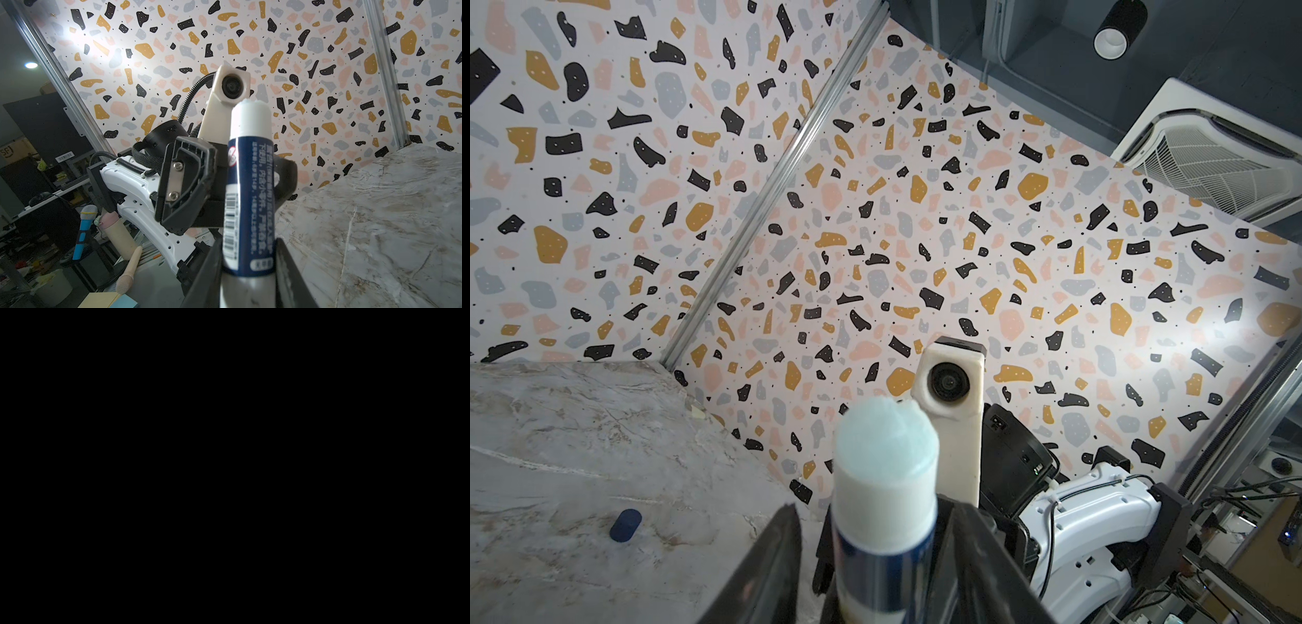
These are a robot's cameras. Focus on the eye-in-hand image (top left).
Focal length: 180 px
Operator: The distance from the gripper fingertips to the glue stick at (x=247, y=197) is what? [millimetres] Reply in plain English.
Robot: Straight-line range from the fingertips to the glue stick at (x=247, y=197): 39 millimetres.
